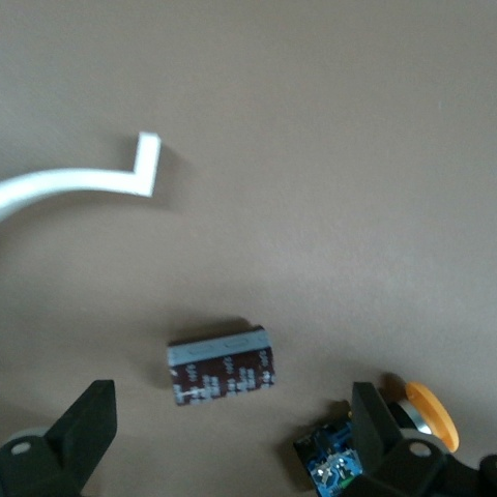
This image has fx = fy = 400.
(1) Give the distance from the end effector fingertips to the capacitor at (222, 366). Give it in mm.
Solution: It measures 19 mm.
